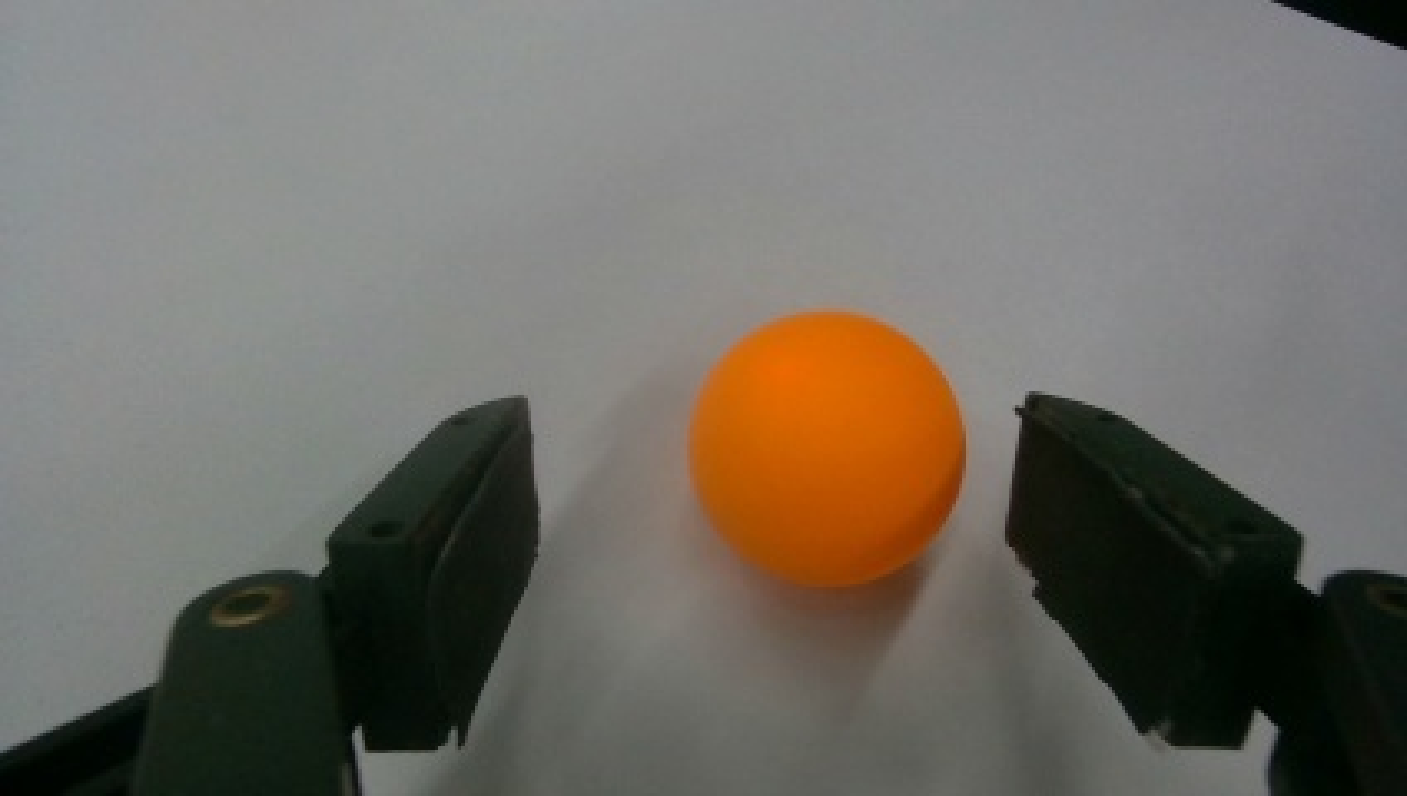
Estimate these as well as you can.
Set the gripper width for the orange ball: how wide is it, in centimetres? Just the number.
3.7

